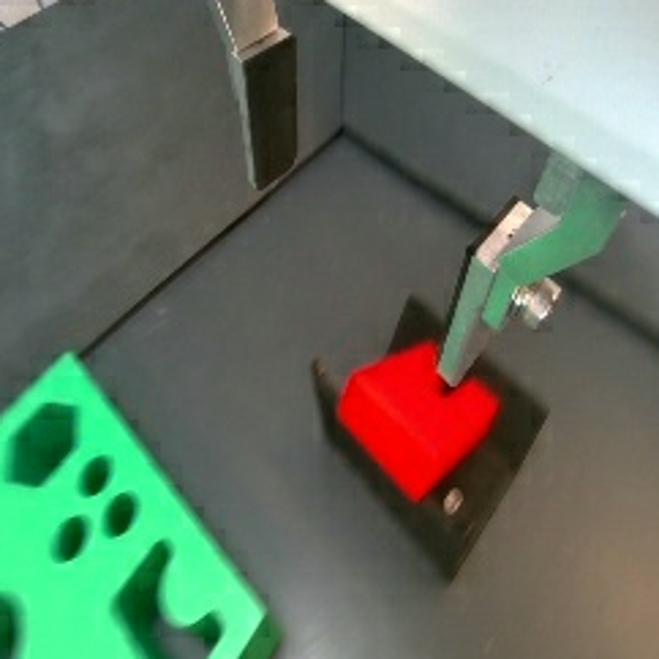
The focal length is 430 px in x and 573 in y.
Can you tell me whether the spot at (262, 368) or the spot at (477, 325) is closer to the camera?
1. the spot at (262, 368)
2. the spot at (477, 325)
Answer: 2
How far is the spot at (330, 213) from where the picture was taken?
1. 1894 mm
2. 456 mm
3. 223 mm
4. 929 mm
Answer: 2
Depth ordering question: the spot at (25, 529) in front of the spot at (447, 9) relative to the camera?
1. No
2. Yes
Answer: 1
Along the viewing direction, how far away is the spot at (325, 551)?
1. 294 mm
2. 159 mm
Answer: 1
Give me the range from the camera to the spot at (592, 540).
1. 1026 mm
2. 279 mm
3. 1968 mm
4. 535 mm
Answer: 2
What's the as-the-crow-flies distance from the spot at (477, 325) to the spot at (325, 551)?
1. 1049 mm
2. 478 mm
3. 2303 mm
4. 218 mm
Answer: 4
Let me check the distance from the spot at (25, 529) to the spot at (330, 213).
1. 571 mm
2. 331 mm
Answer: 2
